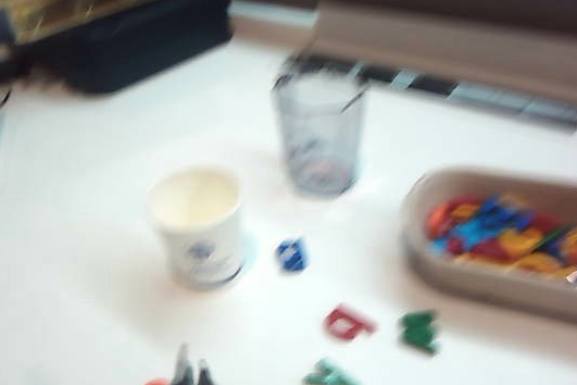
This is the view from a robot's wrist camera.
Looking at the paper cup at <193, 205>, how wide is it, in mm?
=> 59
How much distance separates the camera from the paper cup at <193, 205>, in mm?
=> 403
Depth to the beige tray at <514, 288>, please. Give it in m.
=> 0.326
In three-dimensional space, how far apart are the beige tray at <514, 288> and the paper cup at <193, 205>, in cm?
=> 23.6
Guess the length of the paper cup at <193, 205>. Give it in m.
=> 0.092
